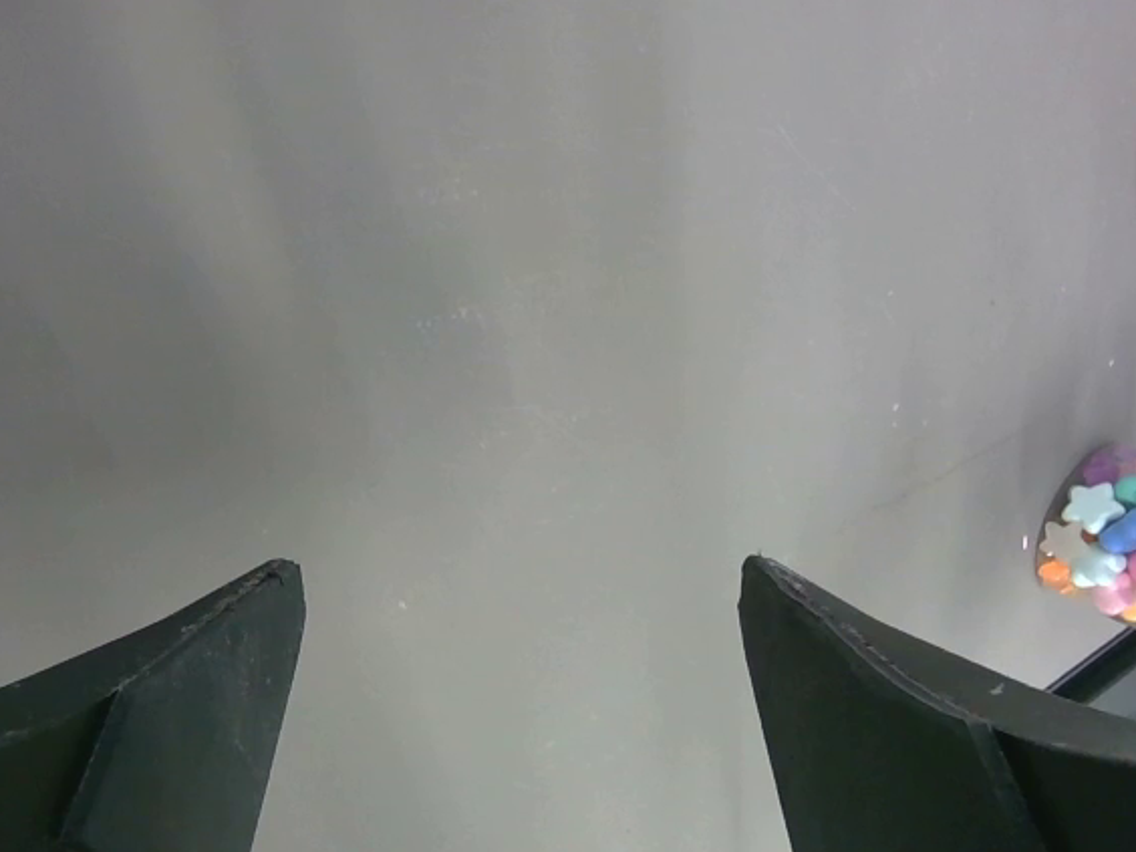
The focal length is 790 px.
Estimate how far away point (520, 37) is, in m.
0.181
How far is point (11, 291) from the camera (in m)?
0.150
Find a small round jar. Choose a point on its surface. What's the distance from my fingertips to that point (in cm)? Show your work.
Where the fingertips would meet: at (519, 580), depth ≈ 14.9 cm
Small round jar: at (1092, 548), depth ≈ 36.1 cm
Forward = object depth - fingertip depth = 36.1 - 14.9 = 21.2 cm
Right of the fingertips ≈ 26.8 cm
Down from the fingertips ≈ 1.3 cm
Total distance = √(forward² + right² + down²) = √(21.2² + 26.8² + 1.3²) = 34.2 cm
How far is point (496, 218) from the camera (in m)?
0.192
